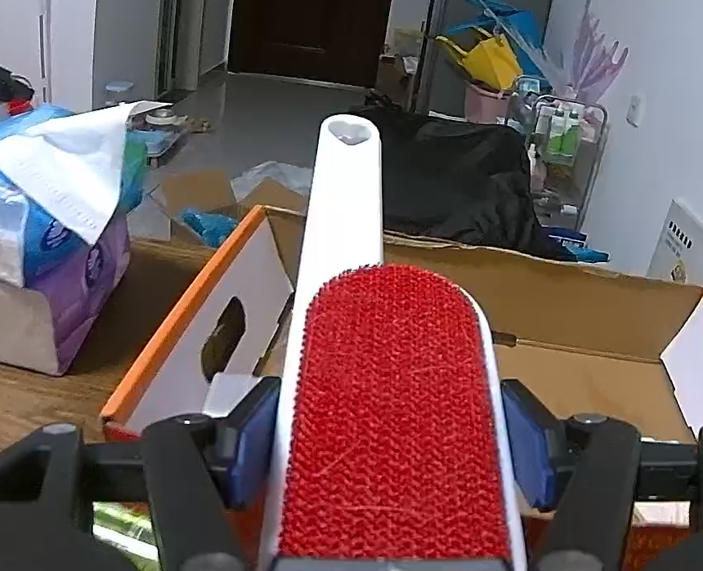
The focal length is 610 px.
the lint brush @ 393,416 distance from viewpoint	12.1 centimetres
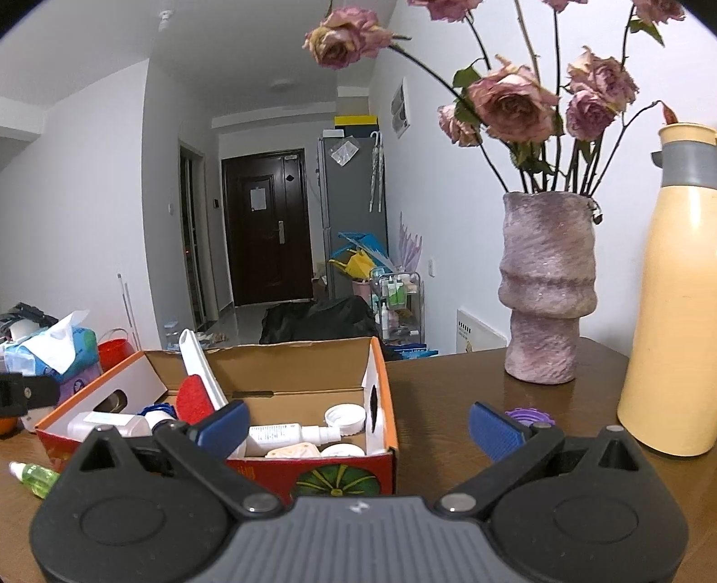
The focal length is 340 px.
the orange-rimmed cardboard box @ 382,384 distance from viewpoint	27.0 centimetres
